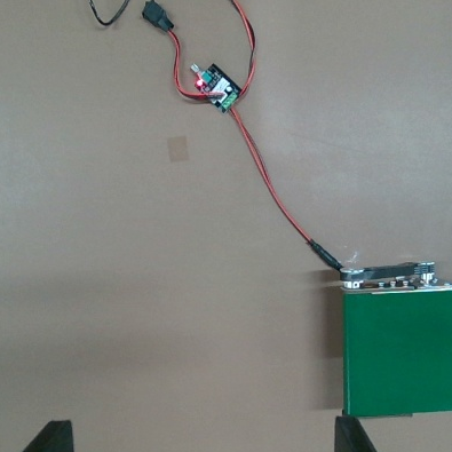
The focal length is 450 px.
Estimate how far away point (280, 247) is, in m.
0.564
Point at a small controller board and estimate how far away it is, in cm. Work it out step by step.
Position in the image: (212, 79)
Opposite edges: (195, 64), (233, 102)
Size in pixels = sqrt((233 - 195)^2 + (102 - 64)^2) = 54 px
Real size ≈ 6.5 cm
Distance = focal length * real size / size in pixels = 450 * 6.5 / 54 = 54.2 cm
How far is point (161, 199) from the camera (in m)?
0.552
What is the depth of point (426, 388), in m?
0.519
